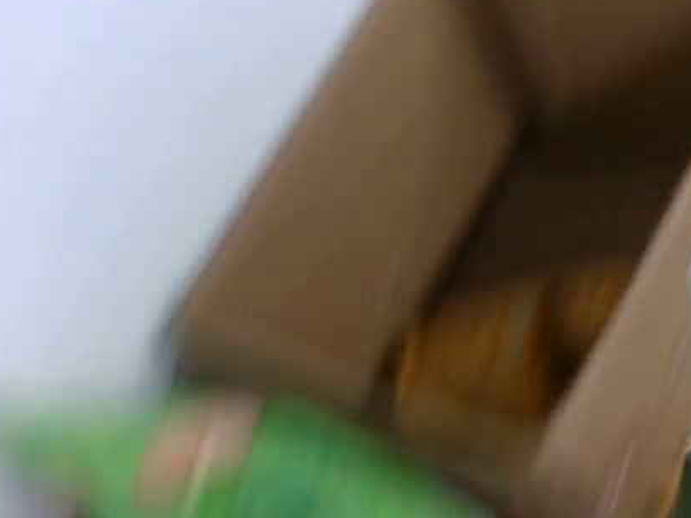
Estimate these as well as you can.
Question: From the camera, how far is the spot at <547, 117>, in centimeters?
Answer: 60.8 cm

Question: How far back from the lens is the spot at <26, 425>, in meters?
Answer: 0.390 m

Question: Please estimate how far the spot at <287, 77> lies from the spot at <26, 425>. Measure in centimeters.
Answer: 19.3 cm

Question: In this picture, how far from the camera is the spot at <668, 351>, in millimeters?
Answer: 403 mm

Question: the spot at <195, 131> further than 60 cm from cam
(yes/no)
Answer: no

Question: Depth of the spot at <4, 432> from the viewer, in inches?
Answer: 15.5 in

